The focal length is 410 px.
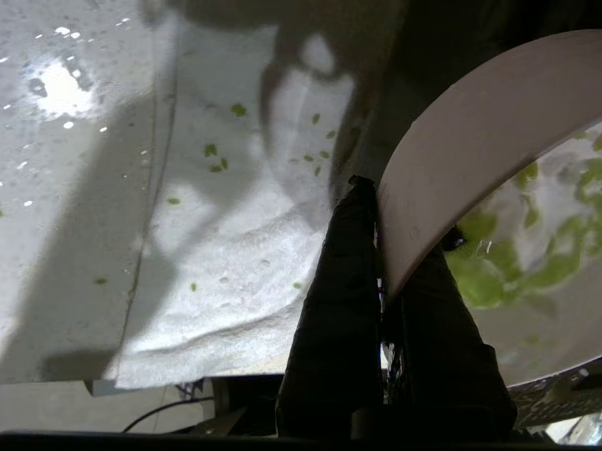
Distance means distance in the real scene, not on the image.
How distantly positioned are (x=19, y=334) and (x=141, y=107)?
0.660 ft

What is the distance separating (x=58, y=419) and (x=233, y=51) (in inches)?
63.57

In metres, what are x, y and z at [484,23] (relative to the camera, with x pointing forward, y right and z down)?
(0.307, 0.144, -0.159)

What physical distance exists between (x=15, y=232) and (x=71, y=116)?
9.1 cm

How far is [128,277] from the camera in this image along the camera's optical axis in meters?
0.330

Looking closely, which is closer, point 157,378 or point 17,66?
point 17,66

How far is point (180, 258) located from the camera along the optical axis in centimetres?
33.3

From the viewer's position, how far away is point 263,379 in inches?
18.85

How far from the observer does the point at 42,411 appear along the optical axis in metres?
1.399

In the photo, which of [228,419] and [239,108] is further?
[228,419]

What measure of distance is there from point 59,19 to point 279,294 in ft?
0.834

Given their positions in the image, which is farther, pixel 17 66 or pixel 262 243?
pixel 262 243

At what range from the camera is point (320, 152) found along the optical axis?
32.3cm

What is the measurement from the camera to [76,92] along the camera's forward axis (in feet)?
0.851

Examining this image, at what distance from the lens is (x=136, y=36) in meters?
0.254

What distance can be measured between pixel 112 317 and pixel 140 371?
0.060 m

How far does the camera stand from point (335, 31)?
27.9cm

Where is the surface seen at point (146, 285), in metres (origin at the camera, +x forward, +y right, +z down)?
(0.336, -0.123, 0.048)

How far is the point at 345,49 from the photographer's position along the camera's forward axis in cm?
28.8

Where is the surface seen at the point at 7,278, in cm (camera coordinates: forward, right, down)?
(30.3, -20.5, 3.7)

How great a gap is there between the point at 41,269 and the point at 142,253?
0.220ft
